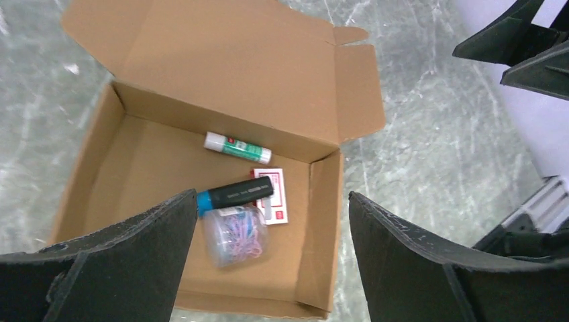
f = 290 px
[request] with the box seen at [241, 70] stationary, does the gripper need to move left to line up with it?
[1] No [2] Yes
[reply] 2
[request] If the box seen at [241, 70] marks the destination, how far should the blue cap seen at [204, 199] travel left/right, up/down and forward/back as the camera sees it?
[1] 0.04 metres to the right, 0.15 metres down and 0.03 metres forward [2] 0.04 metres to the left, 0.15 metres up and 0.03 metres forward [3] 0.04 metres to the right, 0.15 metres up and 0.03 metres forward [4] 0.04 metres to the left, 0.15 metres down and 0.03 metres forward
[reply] 3
